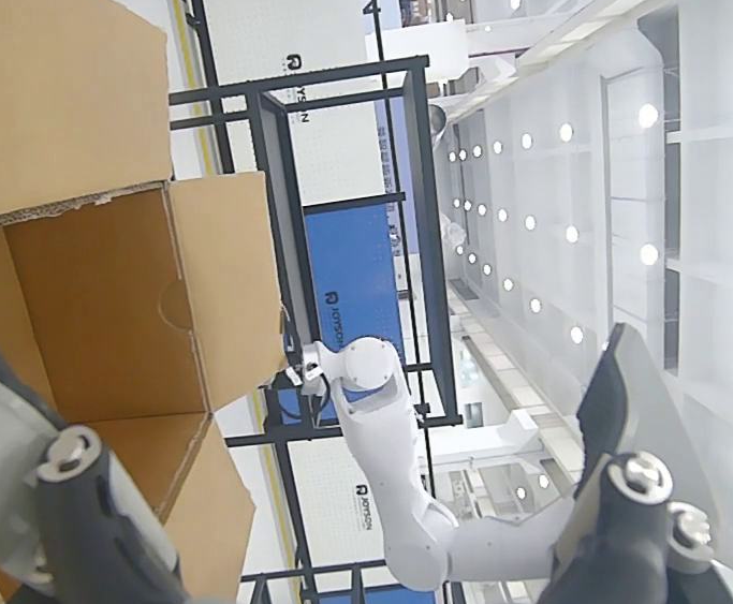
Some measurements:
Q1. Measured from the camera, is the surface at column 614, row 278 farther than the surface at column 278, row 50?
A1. Yes

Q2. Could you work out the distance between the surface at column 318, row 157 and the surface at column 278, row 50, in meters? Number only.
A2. 0.7

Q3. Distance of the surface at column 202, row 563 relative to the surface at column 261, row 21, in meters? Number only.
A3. 3.2

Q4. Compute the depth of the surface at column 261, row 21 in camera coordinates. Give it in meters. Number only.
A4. 3.0

